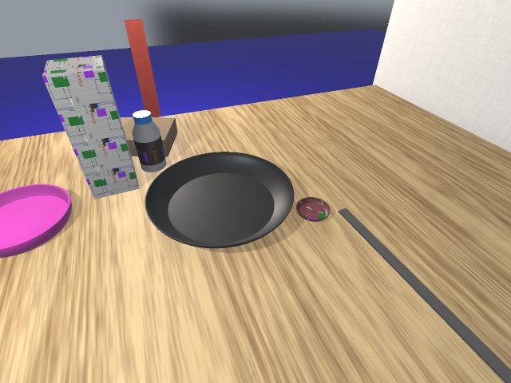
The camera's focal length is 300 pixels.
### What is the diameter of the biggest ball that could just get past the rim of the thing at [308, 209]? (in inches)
2.0

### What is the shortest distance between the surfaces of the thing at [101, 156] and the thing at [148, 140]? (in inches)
0.5

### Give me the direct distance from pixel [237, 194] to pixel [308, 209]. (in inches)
4.8

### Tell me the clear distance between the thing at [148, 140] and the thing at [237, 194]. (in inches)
1.7

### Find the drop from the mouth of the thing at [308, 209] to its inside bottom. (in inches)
0.3

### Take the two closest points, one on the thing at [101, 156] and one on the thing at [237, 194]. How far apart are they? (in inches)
1.5

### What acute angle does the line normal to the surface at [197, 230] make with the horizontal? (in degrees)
90

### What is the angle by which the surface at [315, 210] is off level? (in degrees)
0

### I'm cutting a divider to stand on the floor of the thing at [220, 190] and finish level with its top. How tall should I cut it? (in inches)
1.1

